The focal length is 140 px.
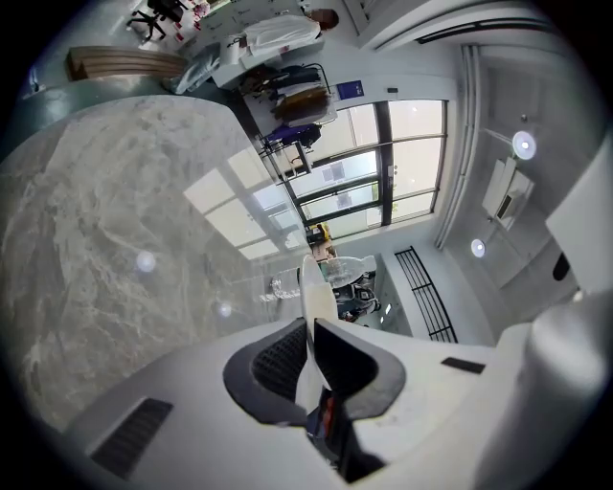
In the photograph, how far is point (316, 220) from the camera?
14.033ft

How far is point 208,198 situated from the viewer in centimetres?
20.3

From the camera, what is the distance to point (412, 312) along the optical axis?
12.042 feet

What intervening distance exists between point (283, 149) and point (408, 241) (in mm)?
5081

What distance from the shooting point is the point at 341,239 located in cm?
476.8

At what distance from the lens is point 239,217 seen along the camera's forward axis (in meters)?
0.280

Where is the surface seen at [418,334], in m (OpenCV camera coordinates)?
(3.211, 2.609, 3.249)

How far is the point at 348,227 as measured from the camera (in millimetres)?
4628

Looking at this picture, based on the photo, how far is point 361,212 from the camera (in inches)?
167.10

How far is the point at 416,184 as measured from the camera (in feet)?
11.604

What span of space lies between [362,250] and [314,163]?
328.1cm

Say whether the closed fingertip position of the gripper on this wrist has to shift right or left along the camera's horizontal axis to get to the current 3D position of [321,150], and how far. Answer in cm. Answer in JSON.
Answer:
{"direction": "right", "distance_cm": 27.4}

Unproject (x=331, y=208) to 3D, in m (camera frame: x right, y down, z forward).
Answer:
(0.670, -1.107, 4.094)

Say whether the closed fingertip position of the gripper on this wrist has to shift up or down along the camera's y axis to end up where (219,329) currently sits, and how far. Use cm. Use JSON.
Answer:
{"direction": "down", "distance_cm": 5.9}

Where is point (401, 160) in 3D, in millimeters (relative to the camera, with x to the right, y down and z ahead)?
(2412, -2235, 3045)

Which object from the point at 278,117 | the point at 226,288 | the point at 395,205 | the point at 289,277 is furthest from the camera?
the point at 395,205

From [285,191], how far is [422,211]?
4.649m

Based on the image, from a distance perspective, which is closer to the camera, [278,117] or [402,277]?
[278,117]

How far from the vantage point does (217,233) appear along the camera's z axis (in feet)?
0.692

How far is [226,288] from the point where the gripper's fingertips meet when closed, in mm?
161

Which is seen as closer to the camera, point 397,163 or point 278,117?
point 278,117

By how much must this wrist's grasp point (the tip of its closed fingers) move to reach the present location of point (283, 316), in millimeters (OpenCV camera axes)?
(-72, 121, 224)

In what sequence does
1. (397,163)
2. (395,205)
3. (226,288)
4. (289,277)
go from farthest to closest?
1. (395,205)
2. (397,163)
3. (289,277)
4. (226,288)

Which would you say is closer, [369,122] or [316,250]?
[369,122]

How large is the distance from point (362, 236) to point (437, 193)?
2991 mm

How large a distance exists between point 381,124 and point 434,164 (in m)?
2.114

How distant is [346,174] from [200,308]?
3.909 metres
